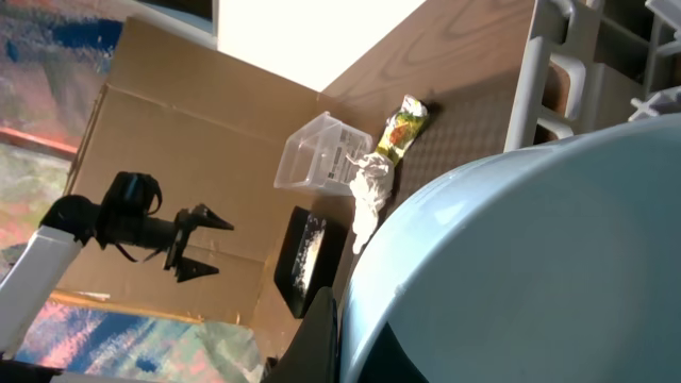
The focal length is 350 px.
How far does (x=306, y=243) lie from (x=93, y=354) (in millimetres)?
785

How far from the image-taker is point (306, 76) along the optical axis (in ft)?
3.594

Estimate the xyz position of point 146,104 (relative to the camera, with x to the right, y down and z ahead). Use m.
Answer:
(-0.577, -0.257, 1.037)

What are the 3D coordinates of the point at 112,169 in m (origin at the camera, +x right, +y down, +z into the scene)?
(-0.663, -0.060, 1.010)

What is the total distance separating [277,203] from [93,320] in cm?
64.1

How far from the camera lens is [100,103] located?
100.1 centimetres

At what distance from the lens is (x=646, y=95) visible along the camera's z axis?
20.4 cm

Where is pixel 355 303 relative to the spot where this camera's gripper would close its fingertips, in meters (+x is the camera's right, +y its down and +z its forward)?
(0.004, -0.010, -0.018)

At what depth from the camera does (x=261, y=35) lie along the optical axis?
36.56 inches

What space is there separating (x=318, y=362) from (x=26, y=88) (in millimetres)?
1276

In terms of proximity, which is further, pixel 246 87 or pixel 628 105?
pixel 246 87

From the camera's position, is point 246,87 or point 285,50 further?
point 246,87

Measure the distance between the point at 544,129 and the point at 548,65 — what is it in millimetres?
35

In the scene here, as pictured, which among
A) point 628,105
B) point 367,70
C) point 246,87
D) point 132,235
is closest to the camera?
point 628,105

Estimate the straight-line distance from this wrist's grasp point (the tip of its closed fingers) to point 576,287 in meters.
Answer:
0.090

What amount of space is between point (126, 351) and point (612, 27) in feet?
4.266

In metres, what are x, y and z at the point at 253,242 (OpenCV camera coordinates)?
(-0.275, 0.172, 1.139)

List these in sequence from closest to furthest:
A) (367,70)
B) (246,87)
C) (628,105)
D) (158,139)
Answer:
(628,105) → (367,70) → (158,139) → (246,87)

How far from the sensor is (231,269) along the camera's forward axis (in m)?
1.118

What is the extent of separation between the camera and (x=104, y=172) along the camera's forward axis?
100.4cm

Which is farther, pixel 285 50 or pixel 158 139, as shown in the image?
pixel 158 139

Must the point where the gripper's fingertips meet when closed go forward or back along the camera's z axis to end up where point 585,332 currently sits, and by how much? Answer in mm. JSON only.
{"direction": "forward", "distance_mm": 31}

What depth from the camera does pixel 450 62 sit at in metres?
0.454

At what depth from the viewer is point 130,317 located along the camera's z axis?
104.3 cm

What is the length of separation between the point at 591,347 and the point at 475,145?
261mm

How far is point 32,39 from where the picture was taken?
0.954 metres

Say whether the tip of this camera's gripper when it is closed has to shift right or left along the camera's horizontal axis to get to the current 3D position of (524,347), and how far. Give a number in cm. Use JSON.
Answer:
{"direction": "right", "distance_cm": 7.0}
